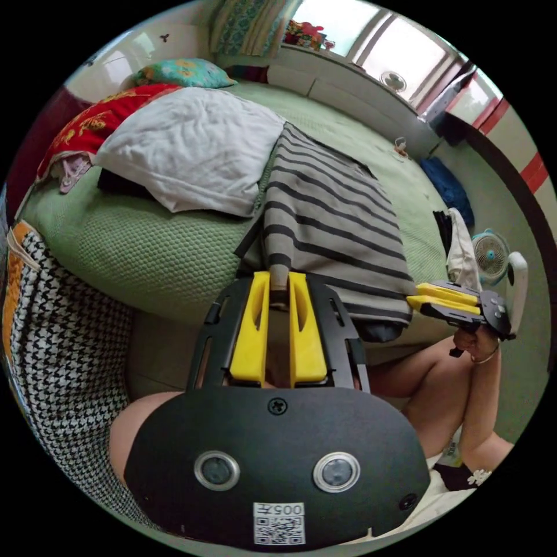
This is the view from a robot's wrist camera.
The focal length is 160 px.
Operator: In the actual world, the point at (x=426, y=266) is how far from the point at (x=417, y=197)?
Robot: approximately 46 cm
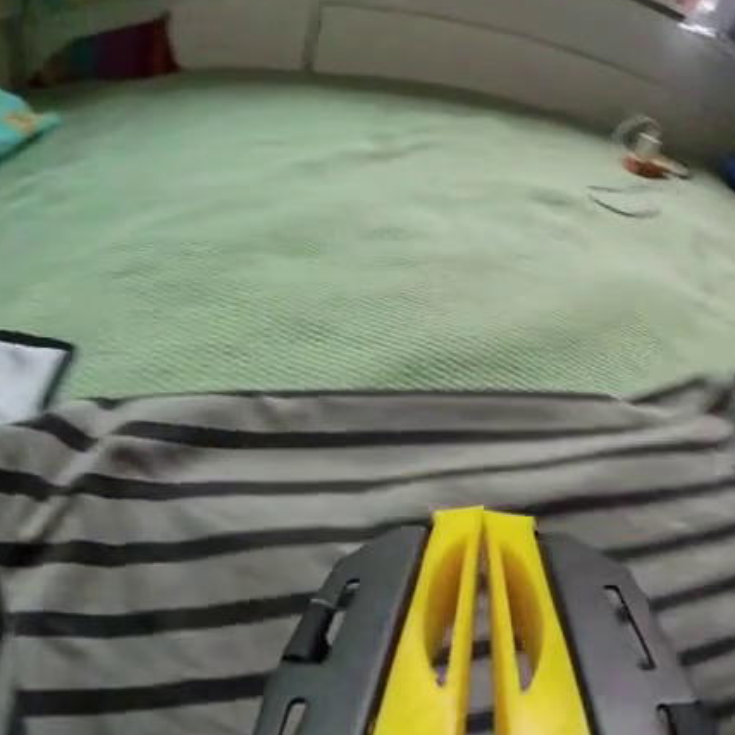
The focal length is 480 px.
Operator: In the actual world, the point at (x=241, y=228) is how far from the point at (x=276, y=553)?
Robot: approximately 44 cm
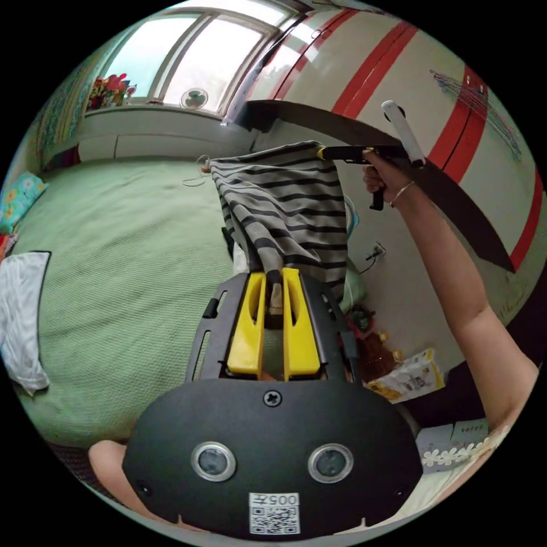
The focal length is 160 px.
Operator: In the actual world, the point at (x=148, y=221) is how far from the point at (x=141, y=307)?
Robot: approximately 40 cm
